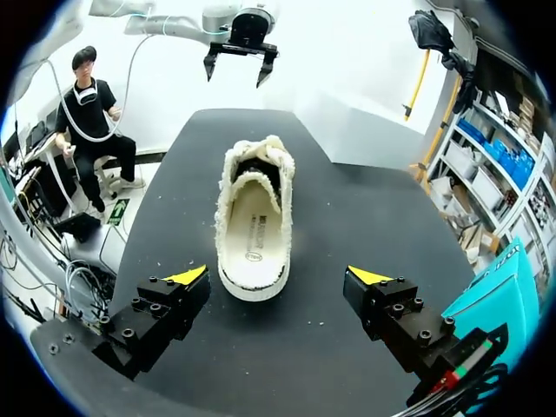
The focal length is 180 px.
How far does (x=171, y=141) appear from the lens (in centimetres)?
147.2

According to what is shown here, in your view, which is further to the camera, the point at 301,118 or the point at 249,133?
the point at 301,118

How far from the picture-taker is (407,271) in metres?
0.223

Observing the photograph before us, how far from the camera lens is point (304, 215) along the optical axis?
0.911 feet

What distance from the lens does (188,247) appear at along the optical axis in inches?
8.17

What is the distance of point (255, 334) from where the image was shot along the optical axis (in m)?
0.151

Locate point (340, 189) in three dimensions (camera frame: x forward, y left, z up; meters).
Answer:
(0.339, -0.119, 0.032)

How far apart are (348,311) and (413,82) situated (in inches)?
80.06

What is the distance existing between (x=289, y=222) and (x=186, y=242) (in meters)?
0.136

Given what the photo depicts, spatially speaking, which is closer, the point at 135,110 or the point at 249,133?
the point at 249,133

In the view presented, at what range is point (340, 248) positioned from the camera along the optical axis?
9.58 inches

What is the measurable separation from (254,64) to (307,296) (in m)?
1.519

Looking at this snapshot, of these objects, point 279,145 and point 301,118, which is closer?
point 279,145

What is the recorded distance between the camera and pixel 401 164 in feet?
1.485

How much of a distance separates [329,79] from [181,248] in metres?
1.600

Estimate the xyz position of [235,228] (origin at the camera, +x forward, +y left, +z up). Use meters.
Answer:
(0.206, 0.050, -0.026)

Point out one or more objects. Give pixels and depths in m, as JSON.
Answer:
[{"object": "shoe", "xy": [254, 217], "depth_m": 0.222}]

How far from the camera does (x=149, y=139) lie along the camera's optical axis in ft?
4.568
